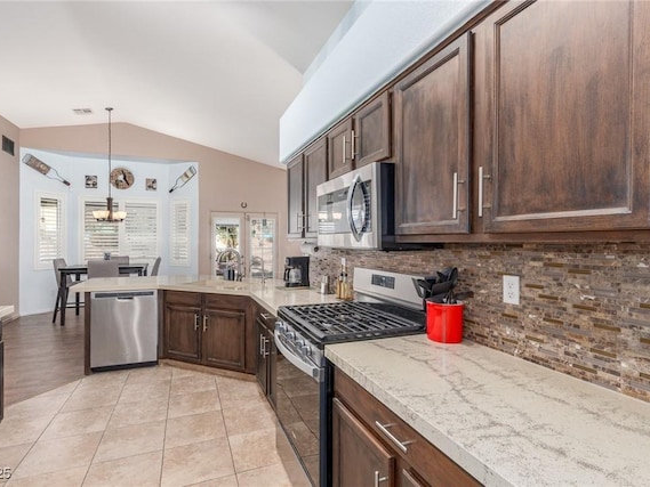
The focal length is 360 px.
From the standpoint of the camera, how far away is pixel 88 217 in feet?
22.4

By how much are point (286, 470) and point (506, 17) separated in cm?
239

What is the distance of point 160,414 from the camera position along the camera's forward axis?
272 cm

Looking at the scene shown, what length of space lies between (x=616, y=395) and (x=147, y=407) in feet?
9.78

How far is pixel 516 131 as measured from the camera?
1.13 m

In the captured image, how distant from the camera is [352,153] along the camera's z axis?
7.10 feet

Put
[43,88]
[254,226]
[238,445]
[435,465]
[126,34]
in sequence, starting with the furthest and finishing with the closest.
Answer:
[254,226], [43,88], [126,34], [238,445], [435,465]

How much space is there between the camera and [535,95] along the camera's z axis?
107 centimetres

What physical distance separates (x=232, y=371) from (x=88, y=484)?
157cm

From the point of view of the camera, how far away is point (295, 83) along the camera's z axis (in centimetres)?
392

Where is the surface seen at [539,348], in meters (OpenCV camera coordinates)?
(0.79, 0.39, 1.35)

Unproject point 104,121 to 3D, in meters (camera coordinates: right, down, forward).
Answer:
(-4.03, -2.23, 6.42)

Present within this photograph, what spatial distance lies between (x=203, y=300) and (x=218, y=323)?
0.90 ft

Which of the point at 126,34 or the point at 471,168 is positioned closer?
the point at 471,168

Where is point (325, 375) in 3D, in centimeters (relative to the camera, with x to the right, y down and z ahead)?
(0, 57, 154)

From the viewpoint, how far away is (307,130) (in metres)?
2.84

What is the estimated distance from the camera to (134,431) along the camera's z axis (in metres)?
2.47

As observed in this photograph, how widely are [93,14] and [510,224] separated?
13.4ft

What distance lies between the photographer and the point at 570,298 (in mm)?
1251

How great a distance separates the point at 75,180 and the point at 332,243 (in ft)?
21.9

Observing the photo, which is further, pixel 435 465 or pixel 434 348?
pixel 434 348

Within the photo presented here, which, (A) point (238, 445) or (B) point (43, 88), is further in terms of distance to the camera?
(B) point (43, 88)

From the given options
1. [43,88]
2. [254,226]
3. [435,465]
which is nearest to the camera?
[435,465]
